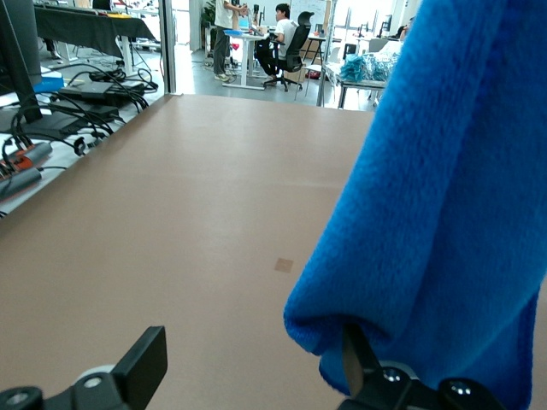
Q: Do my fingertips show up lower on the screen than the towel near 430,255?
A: Yes.
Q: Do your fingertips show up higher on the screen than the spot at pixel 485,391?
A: Yes.
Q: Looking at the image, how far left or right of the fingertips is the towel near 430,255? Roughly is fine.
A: The left-right offset of the towel near 430,255 with respect to the end effector is 0.07 m right.
